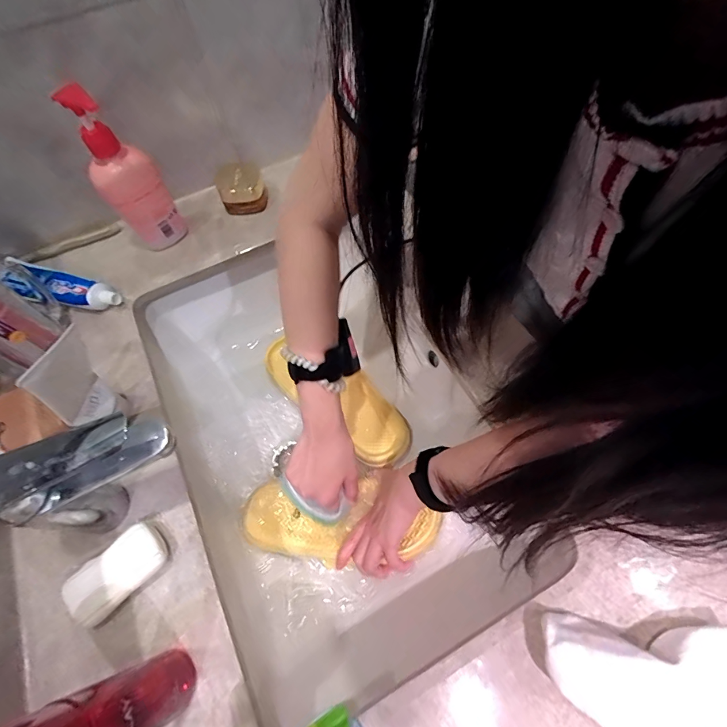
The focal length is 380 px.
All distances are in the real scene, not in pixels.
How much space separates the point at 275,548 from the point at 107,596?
19.9cm

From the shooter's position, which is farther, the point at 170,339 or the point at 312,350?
the point at 170,339

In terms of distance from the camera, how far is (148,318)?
0.53 meters

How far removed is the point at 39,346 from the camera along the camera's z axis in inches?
16.59

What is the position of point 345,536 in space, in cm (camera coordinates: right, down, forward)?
(-2.3, 21.8, 47.2)

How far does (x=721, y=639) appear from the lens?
10.84 inches

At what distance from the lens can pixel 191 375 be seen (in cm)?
56.8

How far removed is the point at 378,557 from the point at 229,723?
0.660ft

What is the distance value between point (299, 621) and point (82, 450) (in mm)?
321

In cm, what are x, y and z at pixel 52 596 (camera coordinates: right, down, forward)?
(-28.4, 21.3, 34.3)

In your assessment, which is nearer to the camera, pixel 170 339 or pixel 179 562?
pixel 179 562

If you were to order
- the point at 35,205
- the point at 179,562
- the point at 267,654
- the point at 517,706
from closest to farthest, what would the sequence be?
the point at 517,706 → the point at 179,562 → the point at 267,654 → the point at 35,205

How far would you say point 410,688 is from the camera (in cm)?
30.3

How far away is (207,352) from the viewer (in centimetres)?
58.3

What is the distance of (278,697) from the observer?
0.37 meters

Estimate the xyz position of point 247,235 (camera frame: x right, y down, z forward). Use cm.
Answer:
(-16.7, -18.4, 53.8)

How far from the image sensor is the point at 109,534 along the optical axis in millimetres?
362

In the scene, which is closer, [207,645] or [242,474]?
[207,645]

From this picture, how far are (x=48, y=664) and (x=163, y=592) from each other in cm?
10.1

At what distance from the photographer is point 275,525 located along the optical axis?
49.7cm

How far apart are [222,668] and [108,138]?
1.823 ft

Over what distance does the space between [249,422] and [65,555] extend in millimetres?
268

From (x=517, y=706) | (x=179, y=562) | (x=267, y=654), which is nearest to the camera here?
(x=517, y=706)
